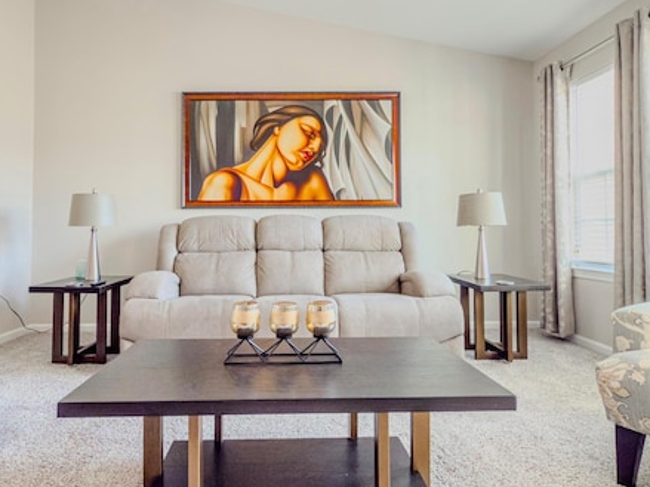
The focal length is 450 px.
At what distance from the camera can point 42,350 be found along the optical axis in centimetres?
322

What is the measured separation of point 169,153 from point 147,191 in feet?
1.25

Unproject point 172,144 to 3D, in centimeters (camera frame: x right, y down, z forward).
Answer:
(-132, -85, 390)

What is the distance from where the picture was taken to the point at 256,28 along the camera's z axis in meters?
3.98

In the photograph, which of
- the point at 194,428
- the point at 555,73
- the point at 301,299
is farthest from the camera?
the point at 555,73

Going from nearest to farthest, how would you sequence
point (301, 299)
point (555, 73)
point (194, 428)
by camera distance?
1. point (194, 428)
2. point (301, 299)
3. point (555, 73)

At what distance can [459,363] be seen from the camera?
1.43 meters

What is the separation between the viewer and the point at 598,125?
11.4 feet

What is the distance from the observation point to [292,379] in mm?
1264

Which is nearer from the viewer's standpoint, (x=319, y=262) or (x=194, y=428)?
(x=194, y=428)

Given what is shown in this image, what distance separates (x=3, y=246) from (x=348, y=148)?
113 inches

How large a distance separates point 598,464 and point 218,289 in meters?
2.45

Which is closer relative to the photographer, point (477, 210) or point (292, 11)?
point (477, 210)

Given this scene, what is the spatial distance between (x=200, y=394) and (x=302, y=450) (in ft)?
1.95

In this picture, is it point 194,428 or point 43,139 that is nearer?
point 194,428

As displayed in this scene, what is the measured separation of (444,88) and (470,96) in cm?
24

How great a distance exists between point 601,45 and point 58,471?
13.3ft

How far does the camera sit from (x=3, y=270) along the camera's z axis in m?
3.47

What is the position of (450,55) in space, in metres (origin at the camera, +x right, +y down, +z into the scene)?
(1.10, -1.64, 4.09)

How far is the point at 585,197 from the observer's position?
3611 millimetres

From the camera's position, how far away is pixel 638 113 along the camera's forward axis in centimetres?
286

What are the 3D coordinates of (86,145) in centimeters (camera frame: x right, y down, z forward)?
(-205, -83, 387)

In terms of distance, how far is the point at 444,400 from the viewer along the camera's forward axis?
1.11 meters
